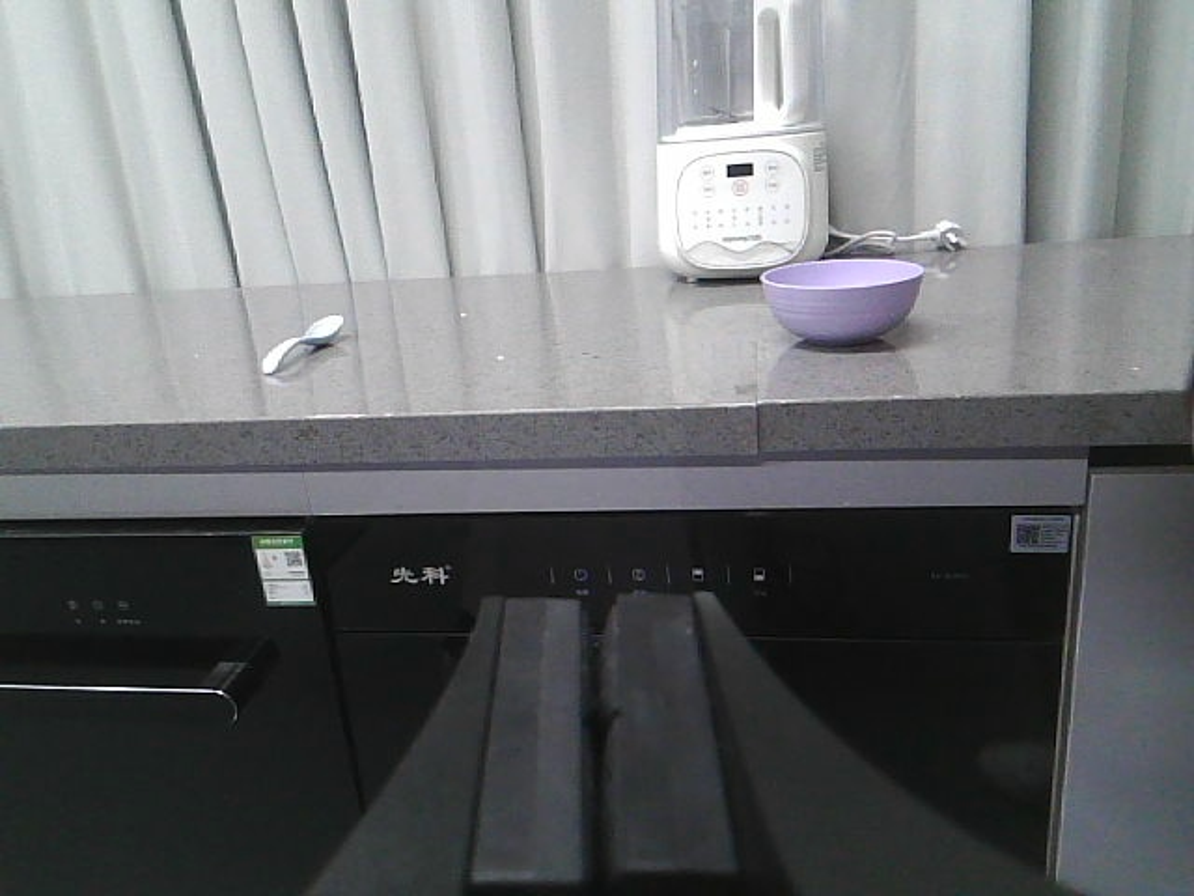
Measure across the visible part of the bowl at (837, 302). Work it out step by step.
True span ≈ 11.5 cm
Edge pixels: (770, 304), (915, 300)
Span in the image = sqrt((915 - 770)^2 + (304 - 300)^2) = 145 px
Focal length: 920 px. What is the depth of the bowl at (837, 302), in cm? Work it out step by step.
Depth = focal length * true span / span in the image = 920 * 11.5 / 145 = 73.0 cm
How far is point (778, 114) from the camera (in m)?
1.058
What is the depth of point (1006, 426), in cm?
64.0
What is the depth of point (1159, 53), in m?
1.127
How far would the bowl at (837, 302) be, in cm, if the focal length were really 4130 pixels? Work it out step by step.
Depth = focal length * true span / span in the image = 4130 * 11.5 / 145 = 327.6 cm
